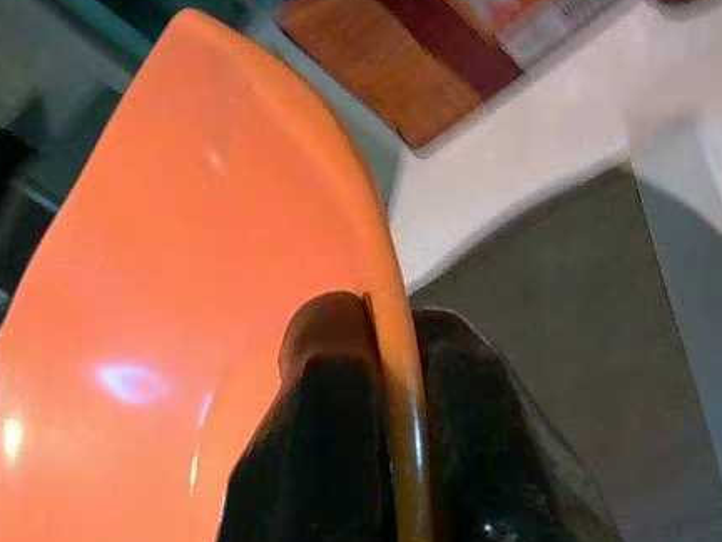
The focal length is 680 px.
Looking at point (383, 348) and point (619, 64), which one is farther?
point (619, 64)

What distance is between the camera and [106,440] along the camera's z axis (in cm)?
20.2

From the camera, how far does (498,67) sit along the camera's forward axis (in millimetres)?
369

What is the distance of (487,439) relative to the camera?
0.212 feet

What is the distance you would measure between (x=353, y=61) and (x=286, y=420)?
349 mm

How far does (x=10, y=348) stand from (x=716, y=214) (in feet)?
0.73

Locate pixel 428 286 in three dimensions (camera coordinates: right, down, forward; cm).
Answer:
(3.3, 0.8, 33.0)

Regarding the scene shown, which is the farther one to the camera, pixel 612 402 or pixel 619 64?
pixel 619 64

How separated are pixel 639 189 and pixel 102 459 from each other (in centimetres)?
19.8

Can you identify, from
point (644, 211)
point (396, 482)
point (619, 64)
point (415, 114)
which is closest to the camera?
point (396, 482)

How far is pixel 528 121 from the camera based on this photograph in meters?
0.35

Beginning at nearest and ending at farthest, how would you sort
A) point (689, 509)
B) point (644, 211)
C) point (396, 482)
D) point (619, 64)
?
point (396, 482)
point (689, 509)
point (644, 211)
point (619, 64)

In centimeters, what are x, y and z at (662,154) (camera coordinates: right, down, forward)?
(10.6, -4.0, 24.3)

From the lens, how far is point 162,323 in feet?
0.64

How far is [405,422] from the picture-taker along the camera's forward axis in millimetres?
68

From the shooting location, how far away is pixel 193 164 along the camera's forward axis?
162 mm

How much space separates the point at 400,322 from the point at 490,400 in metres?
0.01

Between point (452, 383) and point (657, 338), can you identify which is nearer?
point (452, 383)

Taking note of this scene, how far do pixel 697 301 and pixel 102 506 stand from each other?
0.18m

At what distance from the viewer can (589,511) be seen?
0.06m

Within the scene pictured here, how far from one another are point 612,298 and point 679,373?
4.2cm

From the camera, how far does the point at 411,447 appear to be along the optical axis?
6.6 centimetres

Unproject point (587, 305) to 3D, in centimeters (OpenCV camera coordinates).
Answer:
(7.4, 1.2, 22.6)
